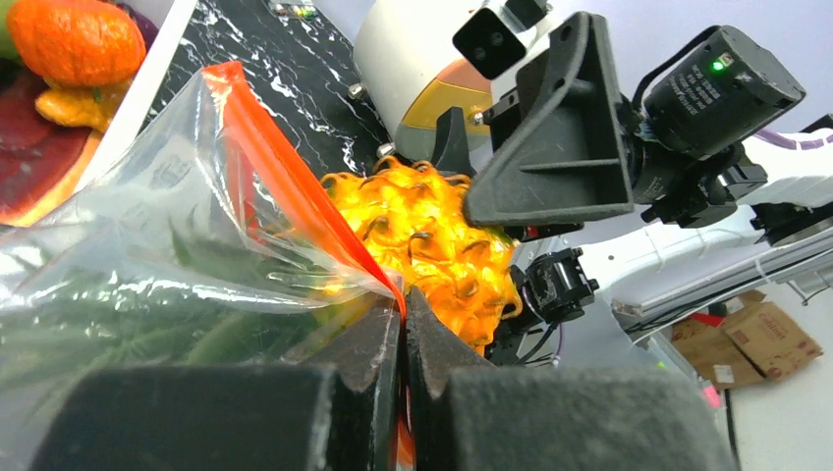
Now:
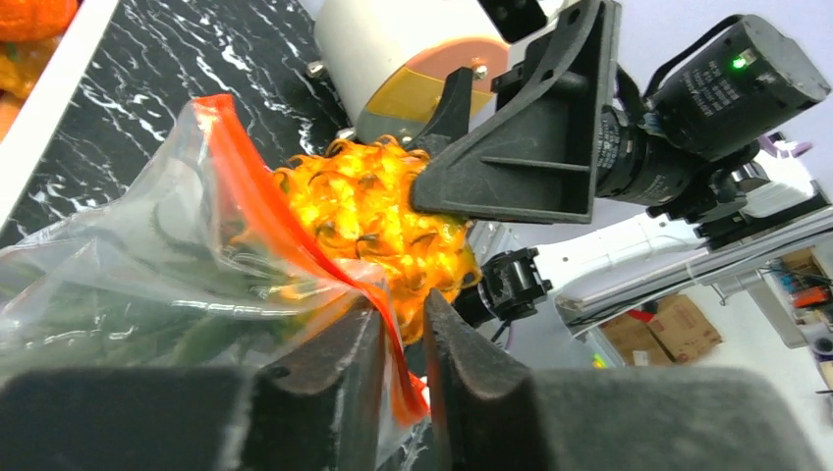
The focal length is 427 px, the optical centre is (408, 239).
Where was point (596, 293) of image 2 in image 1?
[656, 297]
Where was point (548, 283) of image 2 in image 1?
[594, 282]
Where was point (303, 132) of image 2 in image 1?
[346, 150]
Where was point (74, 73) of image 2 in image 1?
[142, 106]
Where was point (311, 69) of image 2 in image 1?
[352, 91]
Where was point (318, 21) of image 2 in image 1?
[356, 46]
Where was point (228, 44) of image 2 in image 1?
[276, 75]
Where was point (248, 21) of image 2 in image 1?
[293, 53]
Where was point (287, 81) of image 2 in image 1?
[330, 104]
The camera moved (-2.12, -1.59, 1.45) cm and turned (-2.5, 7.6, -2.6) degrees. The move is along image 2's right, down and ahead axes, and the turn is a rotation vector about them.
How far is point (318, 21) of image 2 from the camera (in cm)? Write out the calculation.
In image 1: (356, 46)
Lens distortion: small
With the camera's turn undone = (356, 46) rotated by (2.5, -7.6, 2.6) degrees = (305, 14)
Shift in x = 305 - 318 = -13 px
Pixels from centre = 305 - 408 = -103 px
Depth = (focal length * move right - pixels from centre * move ahead) / shift = (427 * (-2.12) - (-103) * 1.45) / (-13) = (-905.24 - (-149.35)) / (-13) = -755.89 / (-13) = 58.1 cm
